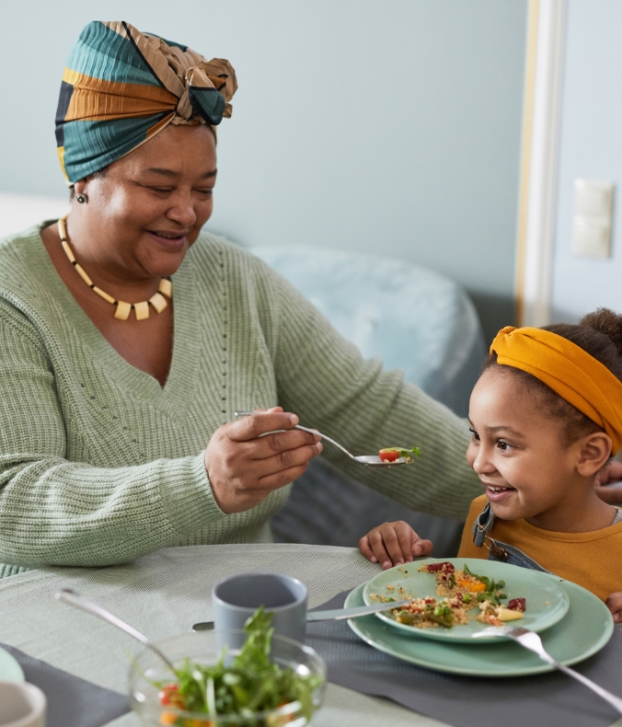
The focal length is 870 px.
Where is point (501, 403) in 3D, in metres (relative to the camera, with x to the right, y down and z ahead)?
(0.25, 0.05, 1.12)

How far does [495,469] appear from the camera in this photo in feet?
3.74

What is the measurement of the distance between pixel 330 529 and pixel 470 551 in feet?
2.68

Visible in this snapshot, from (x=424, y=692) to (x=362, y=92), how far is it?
1769 millimetres

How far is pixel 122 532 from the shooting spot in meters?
1.08

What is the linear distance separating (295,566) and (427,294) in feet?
3.66

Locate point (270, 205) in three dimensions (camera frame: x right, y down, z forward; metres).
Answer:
(-0.12, -0.46, 2.55)

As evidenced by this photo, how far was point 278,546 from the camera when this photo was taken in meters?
1.15

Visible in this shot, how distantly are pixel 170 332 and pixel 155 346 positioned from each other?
0.05 m

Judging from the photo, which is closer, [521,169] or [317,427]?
[317,427]

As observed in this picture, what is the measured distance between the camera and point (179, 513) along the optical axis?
1.09 metres

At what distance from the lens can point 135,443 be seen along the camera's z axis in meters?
1.36

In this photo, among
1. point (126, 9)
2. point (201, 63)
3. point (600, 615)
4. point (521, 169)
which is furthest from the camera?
point (126, 9)

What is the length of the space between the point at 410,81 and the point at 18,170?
1711mm

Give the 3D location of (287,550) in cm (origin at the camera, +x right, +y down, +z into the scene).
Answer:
(-3, 25, 114)

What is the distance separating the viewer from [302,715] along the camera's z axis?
596mm

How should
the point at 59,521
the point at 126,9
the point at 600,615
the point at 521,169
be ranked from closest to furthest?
the point at 600,615 < the point at 59,521 < the point at 521,169 < the point at 126,9

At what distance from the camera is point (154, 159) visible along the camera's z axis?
136cm

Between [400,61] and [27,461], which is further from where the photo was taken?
[400,61]

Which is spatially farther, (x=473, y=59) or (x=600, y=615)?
(x=473, y=59)

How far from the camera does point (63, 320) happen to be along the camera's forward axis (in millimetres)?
1380

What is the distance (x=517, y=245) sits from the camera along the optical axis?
2051mm

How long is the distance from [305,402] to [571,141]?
2.74 feet
